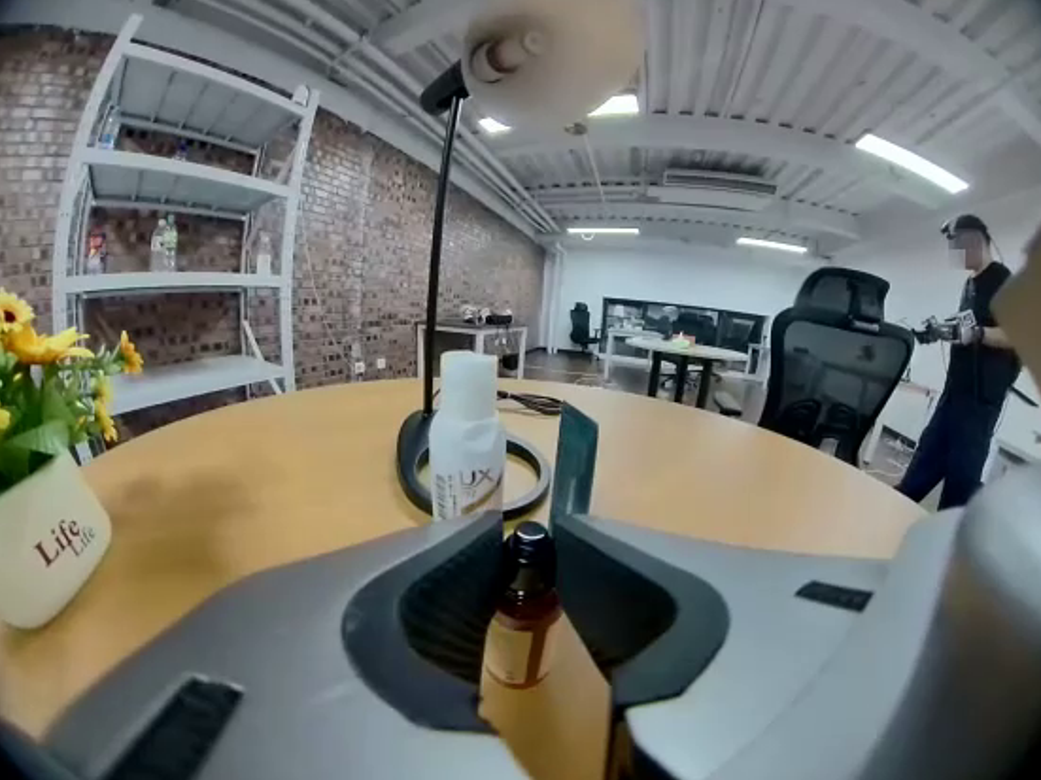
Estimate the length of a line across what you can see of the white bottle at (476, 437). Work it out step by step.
Actual size ≈ 3.7 cm
Edges: (429, 437), (505, 437)
Size in the image = 505 - 429 = 76 px
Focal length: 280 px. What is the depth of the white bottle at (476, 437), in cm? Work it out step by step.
Depth = focal length × actual size / size in the image = 280 × 3.7 / 76 = 13.6 cm
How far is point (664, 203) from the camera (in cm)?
355.7
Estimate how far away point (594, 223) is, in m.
4.815
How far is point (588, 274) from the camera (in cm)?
509.0
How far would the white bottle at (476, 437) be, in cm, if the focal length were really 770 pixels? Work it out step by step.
Depth = focal length × actual size / size in the image = 770 × 3.7 / 76 = 37.5 cm
